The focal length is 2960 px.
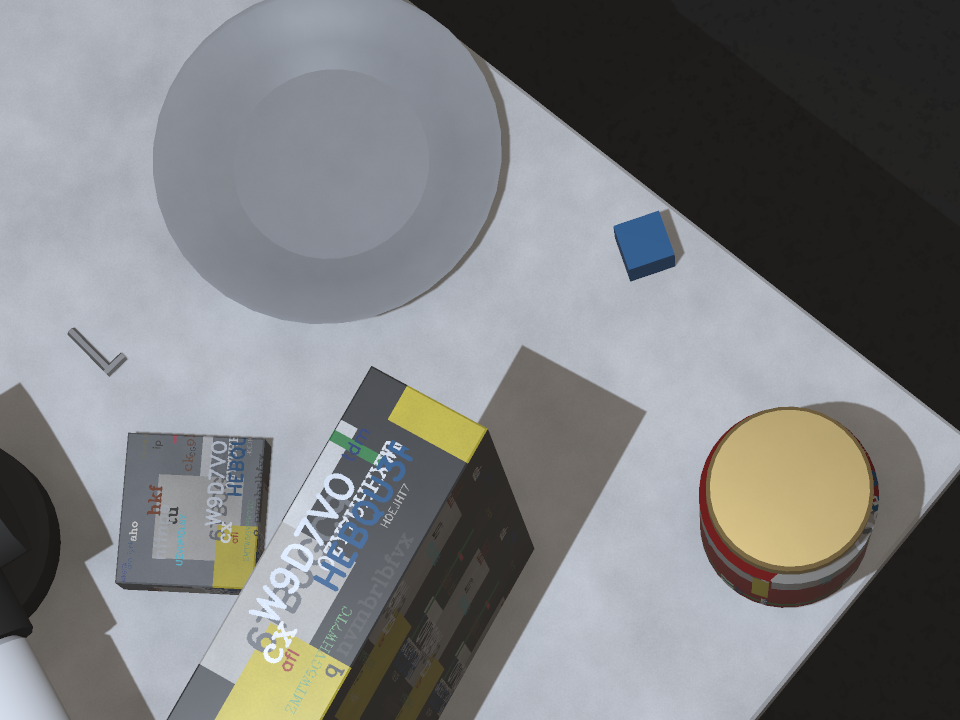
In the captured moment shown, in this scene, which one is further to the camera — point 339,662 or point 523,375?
point 523,375

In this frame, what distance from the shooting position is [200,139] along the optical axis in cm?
158.1

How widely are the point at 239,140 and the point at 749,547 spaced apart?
37.5cm

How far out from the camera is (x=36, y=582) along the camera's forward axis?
59.68 inches

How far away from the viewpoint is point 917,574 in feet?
7.711

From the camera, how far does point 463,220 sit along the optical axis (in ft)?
5.096

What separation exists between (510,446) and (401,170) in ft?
0.527

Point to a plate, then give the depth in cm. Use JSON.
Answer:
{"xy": [327, 157], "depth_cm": 158.2}

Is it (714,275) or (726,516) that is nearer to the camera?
(726,516)

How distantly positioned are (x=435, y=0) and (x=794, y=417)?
1.129 metres

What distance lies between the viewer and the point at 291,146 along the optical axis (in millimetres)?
1585

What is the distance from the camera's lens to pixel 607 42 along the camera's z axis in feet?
8.094

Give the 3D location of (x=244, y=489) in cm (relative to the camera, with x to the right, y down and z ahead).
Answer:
(-12.1, 6.7, 152.4)

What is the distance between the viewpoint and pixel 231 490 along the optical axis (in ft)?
5.001

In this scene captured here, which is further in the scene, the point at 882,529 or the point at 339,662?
the point at 882,529

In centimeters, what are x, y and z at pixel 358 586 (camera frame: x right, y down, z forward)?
(-5.0, 9.3, 121.0)

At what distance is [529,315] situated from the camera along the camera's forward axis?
5.113ft

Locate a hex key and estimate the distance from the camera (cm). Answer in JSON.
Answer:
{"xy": [96, 354], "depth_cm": 156.7}

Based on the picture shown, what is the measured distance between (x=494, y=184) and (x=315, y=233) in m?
0.101
